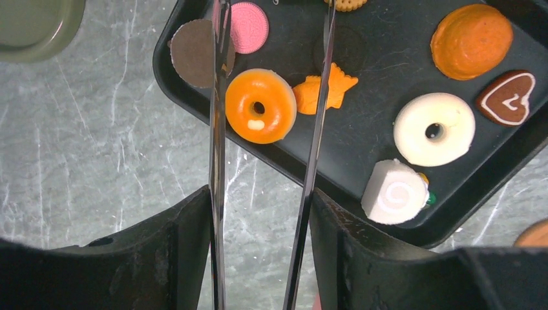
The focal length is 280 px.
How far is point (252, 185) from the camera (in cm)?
31.4
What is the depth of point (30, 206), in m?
0.356
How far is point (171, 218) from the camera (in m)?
0.095
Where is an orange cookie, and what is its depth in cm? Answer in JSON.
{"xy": [472, 38], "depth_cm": 22.6}
